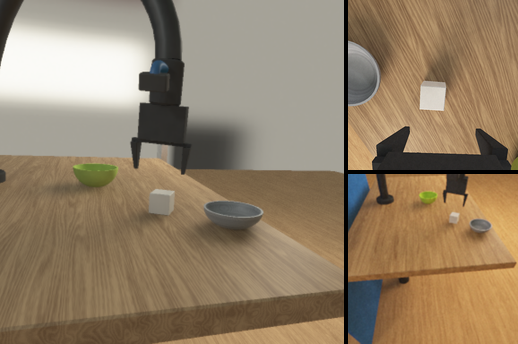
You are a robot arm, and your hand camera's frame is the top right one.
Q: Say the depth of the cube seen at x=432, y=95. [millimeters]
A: Roughly 160 millimeters.
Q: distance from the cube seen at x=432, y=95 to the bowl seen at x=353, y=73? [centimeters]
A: Roughly 12.4 centimeters.
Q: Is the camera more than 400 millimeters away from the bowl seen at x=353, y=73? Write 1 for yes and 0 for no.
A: 0
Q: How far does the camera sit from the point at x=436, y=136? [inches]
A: Roughly 8.3 inches.
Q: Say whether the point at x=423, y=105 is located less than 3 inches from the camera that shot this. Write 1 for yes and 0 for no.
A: 0
